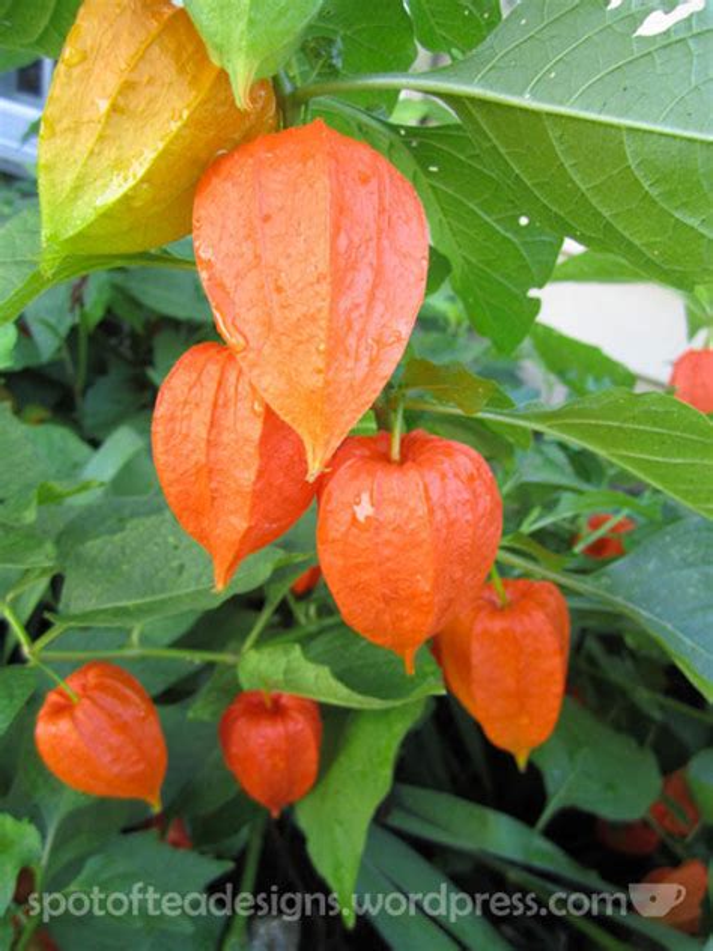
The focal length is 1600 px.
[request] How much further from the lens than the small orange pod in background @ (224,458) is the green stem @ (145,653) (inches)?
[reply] 4.8 inches
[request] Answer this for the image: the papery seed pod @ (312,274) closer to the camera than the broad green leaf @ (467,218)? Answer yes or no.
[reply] yes
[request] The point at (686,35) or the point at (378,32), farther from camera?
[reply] the point at (378,32)
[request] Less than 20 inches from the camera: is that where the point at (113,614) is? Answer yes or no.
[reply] yes
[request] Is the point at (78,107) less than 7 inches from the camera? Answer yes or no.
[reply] no
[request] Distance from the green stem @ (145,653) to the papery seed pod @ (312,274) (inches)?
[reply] 6.8 inches
